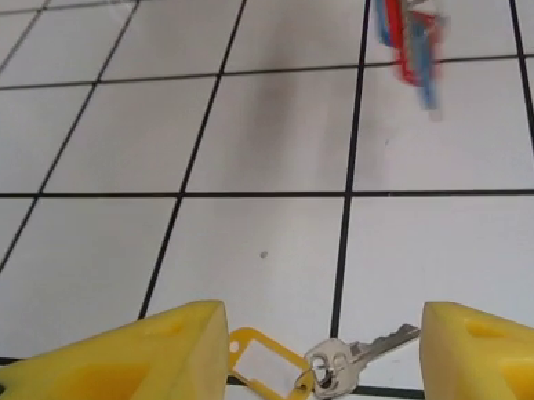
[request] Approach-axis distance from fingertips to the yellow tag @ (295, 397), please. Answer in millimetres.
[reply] 90 mm.
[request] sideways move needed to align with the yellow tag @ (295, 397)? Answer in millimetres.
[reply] Left by 11 mm.
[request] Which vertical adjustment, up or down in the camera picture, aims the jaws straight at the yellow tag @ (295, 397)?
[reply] Down.
